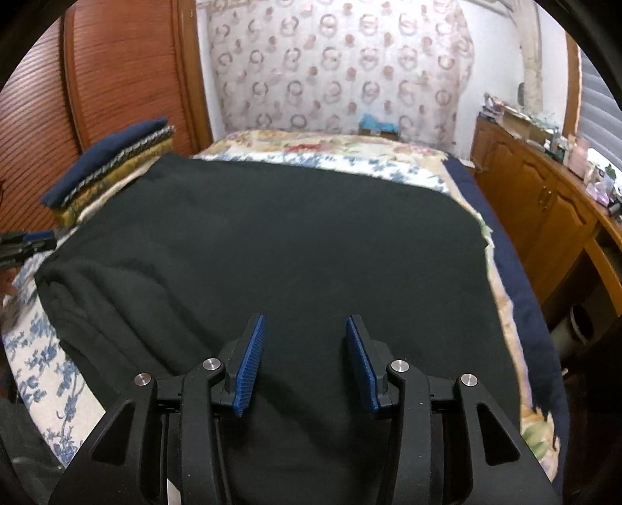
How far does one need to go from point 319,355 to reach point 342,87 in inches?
81.42

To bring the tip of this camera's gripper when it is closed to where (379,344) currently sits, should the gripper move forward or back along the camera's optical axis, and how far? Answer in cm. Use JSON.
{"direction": "back", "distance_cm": 3.7}

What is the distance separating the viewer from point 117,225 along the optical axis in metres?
0.236

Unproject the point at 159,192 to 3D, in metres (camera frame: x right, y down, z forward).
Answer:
(-0.204, -0.092, 0.284)

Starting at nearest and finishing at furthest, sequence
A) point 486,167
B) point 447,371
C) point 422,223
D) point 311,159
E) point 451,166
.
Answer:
point 447,371 < point 422,223 < point 311,159 < point 451,166 < point 486,167

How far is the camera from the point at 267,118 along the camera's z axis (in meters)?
1.881

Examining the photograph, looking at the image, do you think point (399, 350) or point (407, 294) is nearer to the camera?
point (399, 350)

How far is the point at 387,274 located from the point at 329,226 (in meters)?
0.066

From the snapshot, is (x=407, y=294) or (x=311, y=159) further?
(x=311, y=159)

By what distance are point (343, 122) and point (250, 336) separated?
6.853 ft

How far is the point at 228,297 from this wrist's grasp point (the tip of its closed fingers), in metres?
0.059

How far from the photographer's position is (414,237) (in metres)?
0.176

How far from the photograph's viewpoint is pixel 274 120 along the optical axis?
1887 millimetres

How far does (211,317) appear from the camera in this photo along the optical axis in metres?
0.144

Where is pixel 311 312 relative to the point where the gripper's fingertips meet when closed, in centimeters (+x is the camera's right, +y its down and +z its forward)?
(0.3, -0.4, 1.2)

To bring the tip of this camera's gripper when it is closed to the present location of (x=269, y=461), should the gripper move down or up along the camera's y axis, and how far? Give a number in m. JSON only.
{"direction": "down", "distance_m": 0.061}

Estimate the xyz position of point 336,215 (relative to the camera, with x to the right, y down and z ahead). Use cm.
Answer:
(2.8, -3.8, 20.7)

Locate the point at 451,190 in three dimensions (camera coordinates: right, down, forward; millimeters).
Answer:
(597, -276, 816)

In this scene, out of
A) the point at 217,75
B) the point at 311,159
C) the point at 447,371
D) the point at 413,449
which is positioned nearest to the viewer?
the point at 413,449

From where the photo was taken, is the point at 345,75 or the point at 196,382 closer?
the point at 196,382

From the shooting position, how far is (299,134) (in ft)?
4.360

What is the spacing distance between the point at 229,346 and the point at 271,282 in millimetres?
74

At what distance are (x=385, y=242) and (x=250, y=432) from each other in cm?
15.7

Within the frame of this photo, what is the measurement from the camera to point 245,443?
0.090 meters

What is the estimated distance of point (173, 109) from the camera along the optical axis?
0.970 metres

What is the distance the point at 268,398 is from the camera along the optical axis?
10.8 cm

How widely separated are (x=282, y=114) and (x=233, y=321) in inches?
84.30
